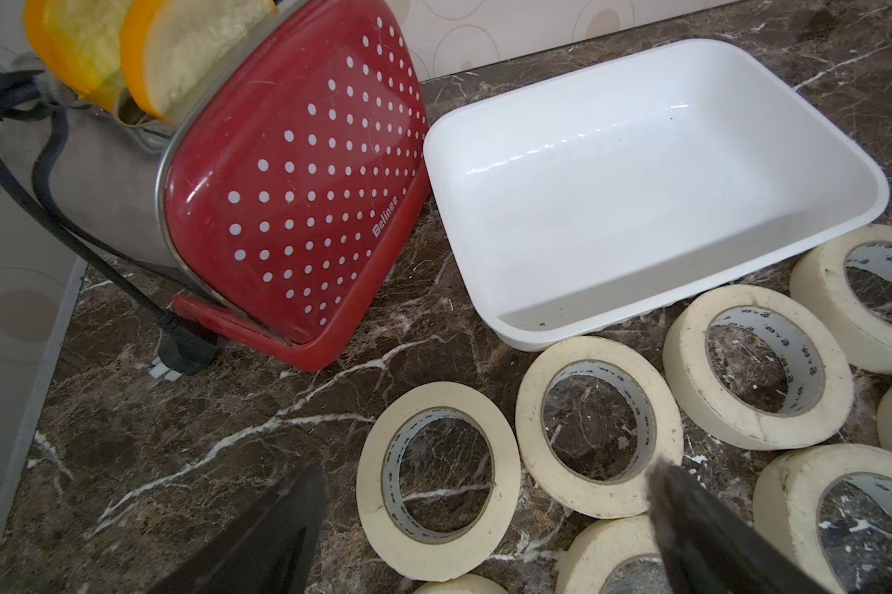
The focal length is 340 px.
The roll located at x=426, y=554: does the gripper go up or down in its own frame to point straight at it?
Shift down.
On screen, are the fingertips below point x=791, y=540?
No.
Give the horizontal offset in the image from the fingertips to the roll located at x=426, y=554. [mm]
Roughly 38 millimeters left.
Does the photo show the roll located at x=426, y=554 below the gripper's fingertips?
Yes.
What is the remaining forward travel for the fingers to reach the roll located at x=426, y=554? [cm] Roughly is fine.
The roll located at x=426, y=554 is 6 centimeters ahead.
